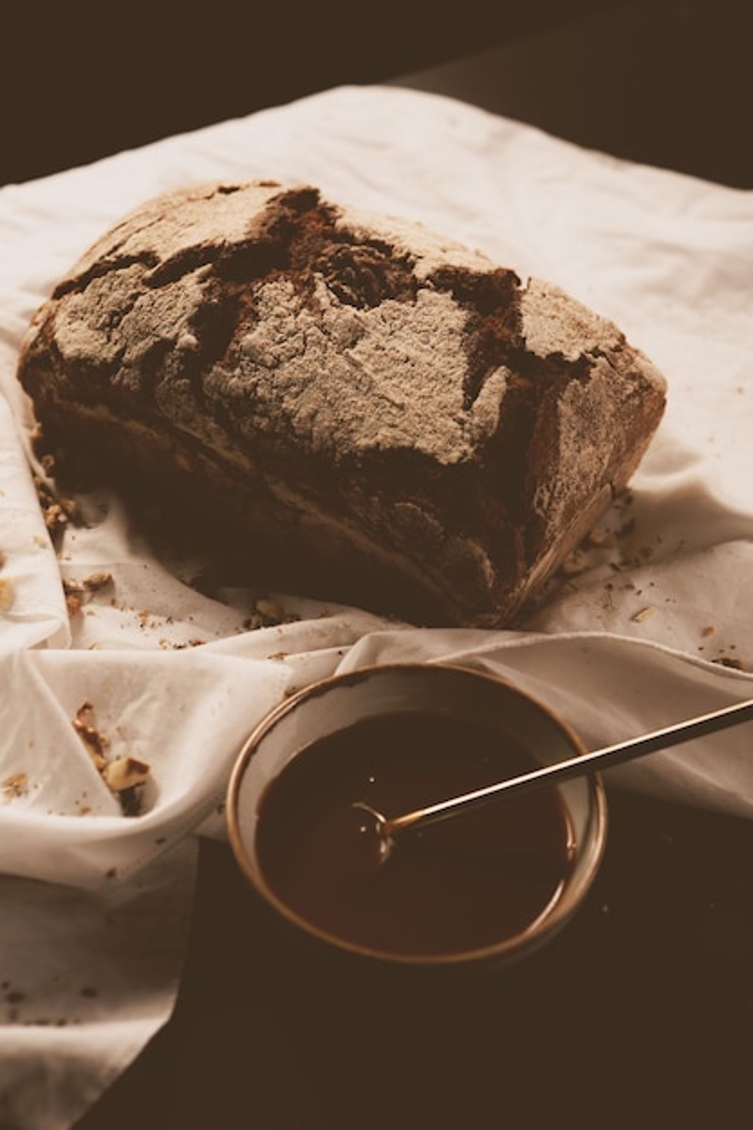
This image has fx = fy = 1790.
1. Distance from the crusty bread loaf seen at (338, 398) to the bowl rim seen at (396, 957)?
221 mm
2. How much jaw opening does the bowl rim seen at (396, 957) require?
101 mm
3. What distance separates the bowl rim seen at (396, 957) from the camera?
467 mm
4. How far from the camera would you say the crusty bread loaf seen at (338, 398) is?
618 mm
